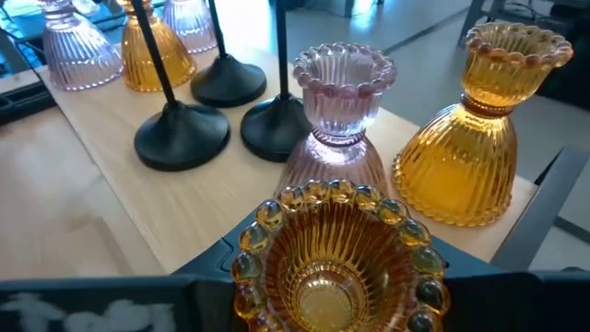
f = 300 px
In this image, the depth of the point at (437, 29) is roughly 283.0 cm.
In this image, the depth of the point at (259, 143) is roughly 20.4 cm.
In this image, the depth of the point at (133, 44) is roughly 25.9 cm.
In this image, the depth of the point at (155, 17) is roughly 26.1 cm.
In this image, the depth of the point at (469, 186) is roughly 15.4 cm.
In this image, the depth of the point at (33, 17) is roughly 189.6 cm.
